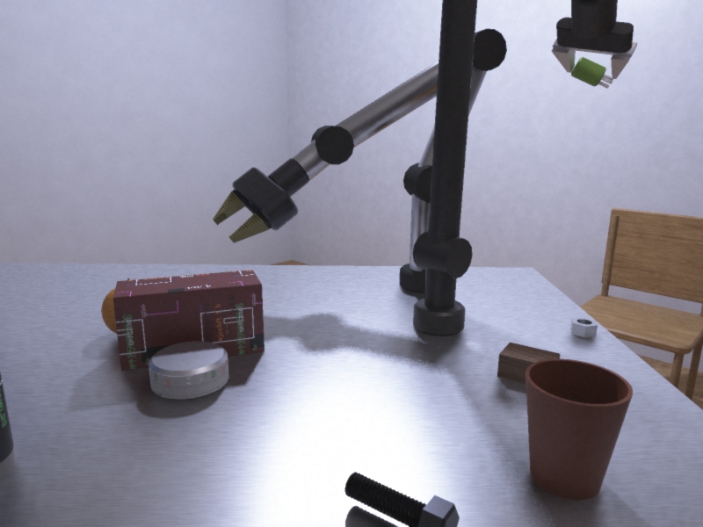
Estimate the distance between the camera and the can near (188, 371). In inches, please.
22.0 inches
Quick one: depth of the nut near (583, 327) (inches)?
29.0 inches
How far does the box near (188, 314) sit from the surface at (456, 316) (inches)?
14.0 inches
